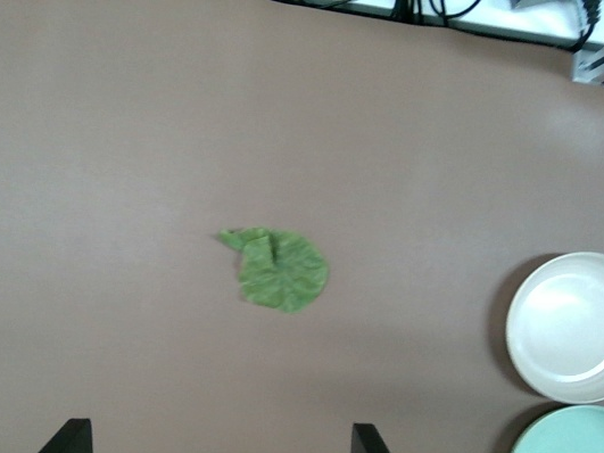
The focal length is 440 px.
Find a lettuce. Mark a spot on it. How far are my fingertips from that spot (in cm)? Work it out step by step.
Where the fingertips would meet: at (222, 444), depth ≈ 16.4 cm
Lettuce: at (281, 269), depth ≈ 58.2 cm
Forward = object depth − fingertip depth = 58.2 − 16.4 = 41.8 cm
Right of the fingertips ≈ 5.1 cm
Down from the fingertips ≈ -7.4 cm
Straight-line distance = √(forward² + right² + down²) = √(41.8² + 5.1² + (-7.4)²) = 42.8 cm
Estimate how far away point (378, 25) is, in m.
0.58
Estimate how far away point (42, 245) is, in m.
0.58
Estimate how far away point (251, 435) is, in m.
0.59
